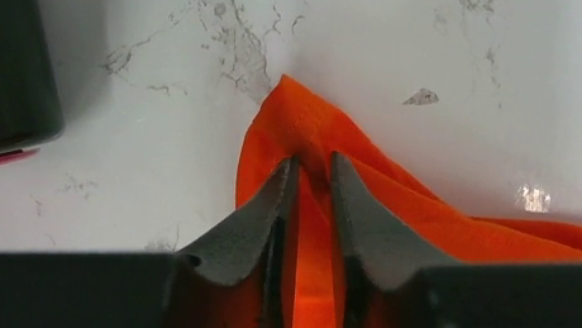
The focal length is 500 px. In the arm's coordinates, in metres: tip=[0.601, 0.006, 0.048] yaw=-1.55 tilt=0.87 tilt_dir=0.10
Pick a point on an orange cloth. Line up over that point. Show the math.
Orange cloth: at (299, 123)
Going straight down, the gripper lands at: (318, 161)
Offset right in the picture ≈ -0.007 m
Offset up in the picture ≈ 0.012 m
Picture right, in the arm's axes = (cos(yaw), sin(yaw)) = (cos(-1.55), sin(-1.55)) = (0.021, -1.000)
Picture up, in the arm's axes = (-sin(yaw), cos(yaw)) = (1.000, 0.021)
Move = offset right × picture right + offset up × picture up = -0.007 × (0.021, -1.000) + 0.012 × (1.000, 0.021) = (0.012, 0.007) m
Goal = tip + move = (0.601, 0.006) + (0.012, 0.007) = (0.613, 0.013) m
Distance to move = √(0.012² + 0.007²) = 0.014 m
Already lined up (within 0.02 m)? 0.014 < 0.02, so yes
